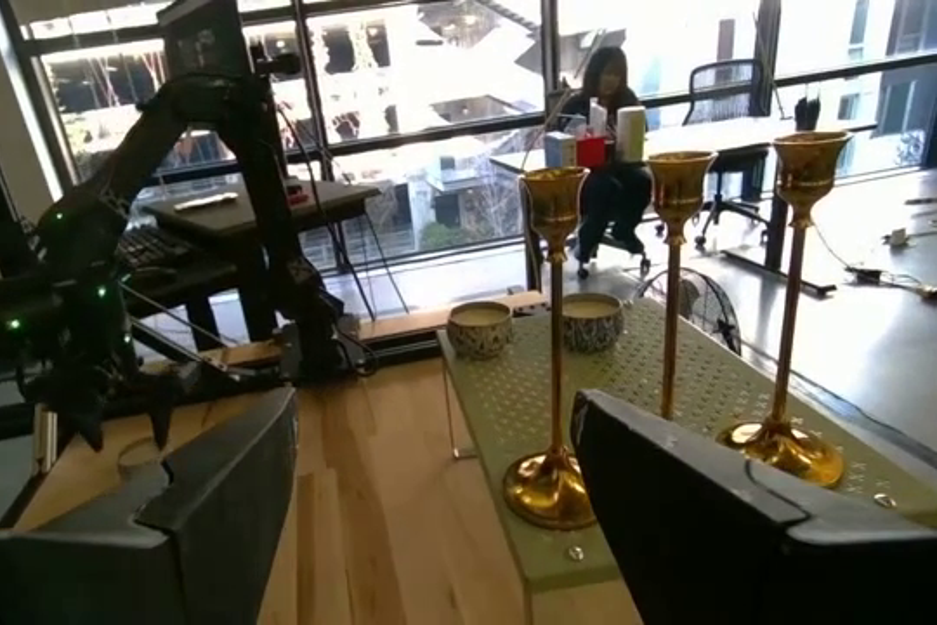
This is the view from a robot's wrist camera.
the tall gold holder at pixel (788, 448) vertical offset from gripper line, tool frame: down 133mm
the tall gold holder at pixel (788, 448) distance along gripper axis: 182mm
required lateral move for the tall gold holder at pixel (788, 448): right
